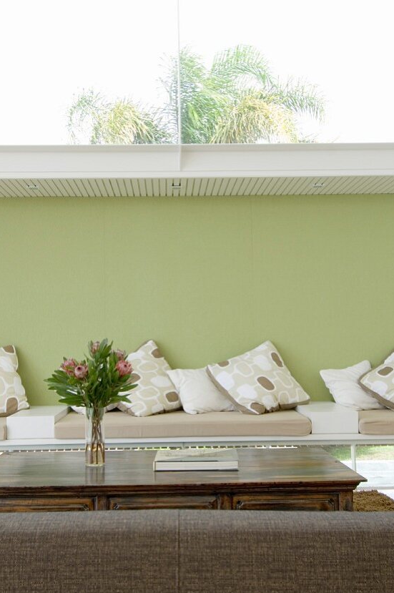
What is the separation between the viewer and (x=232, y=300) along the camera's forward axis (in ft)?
20.4

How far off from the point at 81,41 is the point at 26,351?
8.33 ft

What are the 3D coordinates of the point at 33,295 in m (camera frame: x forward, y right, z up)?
(6.14, -1.38, 0.01)

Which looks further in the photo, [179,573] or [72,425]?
[72,425]

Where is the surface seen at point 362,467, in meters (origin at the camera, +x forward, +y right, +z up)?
(5.27, 1.18, -1.21)

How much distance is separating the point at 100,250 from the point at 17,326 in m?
0.94

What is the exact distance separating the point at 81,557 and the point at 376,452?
4302 mm

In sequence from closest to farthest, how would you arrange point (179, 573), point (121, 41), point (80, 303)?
1. point (179, 573)
2. point (121, 41)
3. point (80, 303)

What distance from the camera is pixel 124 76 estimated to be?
514 centimetres

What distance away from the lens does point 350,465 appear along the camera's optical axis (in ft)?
17.2

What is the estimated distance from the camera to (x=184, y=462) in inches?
132

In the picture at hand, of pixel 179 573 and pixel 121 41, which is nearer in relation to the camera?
pixel 179 573

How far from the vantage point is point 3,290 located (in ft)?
20.1

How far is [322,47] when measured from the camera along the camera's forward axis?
5219mm

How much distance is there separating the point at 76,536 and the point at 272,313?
16.4 feet

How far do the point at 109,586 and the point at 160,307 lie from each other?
4.90m

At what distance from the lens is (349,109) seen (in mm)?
5262

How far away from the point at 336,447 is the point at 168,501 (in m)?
2.51

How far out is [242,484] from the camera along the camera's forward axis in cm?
304

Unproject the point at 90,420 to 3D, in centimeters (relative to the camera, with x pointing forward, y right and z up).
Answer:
(350, -51, -59)

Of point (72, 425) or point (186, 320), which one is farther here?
point (186, 320)

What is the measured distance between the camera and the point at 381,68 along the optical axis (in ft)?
17.3

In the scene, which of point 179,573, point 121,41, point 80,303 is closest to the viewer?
point 179,573
